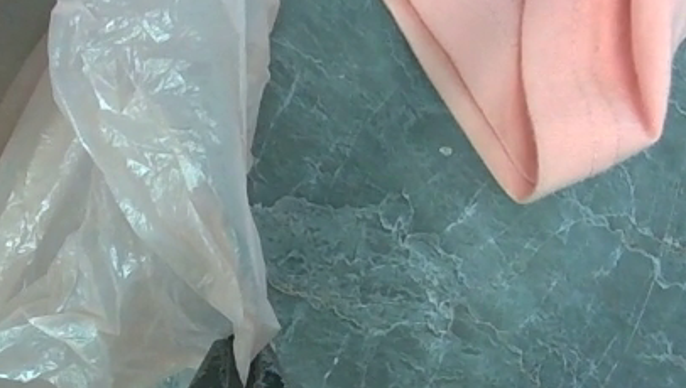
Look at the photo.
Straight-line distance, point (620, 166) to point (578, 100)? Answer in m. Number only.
0.037

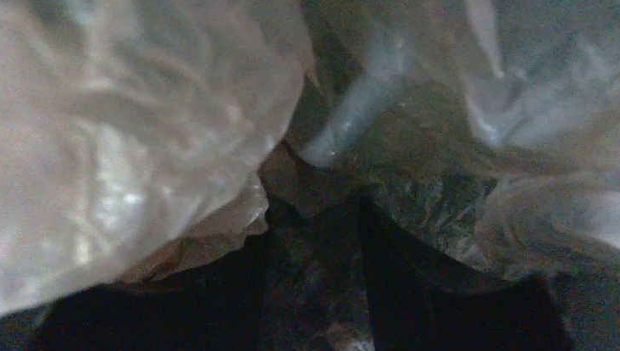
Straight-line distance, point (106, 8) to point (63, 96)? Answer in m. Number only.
0.018

